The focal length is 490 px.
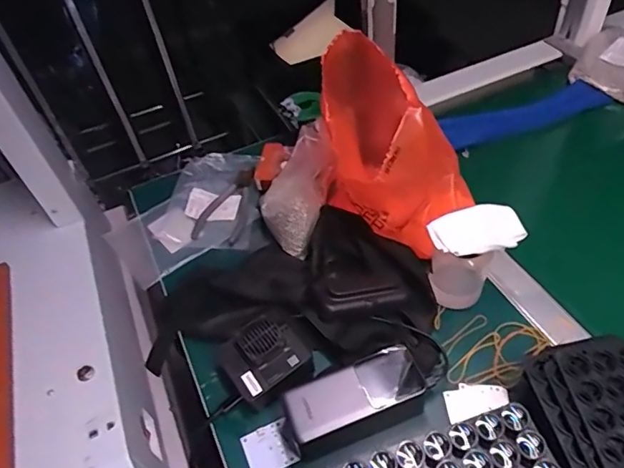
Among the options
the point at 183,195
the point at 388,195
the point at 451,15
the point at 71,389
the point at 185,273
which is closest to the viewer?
the point at 388,195

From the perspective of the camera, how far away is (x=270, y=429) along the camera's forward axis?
0.48 m

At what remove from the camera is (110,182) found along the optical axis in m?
1.44

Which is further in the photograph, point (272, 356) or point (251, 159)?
point (251, 159)

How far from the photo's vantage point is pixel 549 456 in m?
0.38

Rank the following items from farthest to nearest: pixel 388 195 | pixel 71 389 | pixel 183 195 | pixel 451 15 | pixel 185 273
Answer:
pixel 451 15
pixel 183 195
pixel 185 273
pixel 71 389
pixel 388 195

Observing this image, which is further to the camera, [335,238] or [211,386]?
[335,238]

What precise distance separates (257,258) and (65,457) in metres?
0.28

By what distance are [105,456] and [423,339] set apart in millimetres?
343

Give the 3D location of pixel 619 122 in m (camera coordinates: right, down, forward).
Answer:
(0.493, -0.180, 0.769)

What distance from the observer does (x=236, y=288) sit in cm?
57.2

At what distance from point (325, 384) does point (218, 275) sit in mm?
203

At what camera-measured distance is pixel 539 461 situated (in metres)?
0.38

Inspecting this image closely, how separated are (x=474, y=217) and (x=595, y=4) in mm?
574

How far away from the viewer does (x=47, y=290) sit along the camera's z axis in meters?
0.86

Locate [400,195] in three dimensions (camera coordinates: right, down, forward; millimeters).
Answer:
(91, -40, 505)

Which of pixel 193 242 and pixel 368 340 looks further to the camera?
pixel 193 242

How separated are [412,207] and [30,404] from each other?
461 mm

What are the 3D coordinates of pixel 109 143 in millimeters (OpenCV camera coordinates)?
(-651, -291, 1620)

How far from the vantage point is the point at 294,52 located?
1.30m

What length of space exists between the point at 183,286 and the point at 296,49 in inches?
35.11

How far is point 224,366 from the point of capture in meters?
0.51

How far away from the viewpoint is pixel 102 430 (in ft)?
1.69
